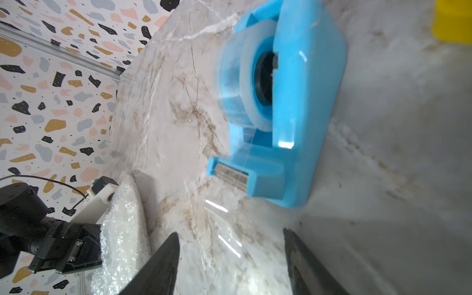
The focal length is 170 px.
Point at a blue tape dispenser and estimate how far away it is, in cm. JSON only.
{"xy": [281, 63], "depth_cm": 7.3}
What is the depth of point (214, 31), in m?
0.197
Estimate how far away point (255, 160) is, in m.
0.087
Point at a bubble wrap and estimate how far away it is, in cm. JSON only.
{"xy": [123, 235], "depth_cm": 21.2}
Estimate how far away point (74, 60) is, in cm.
62.8
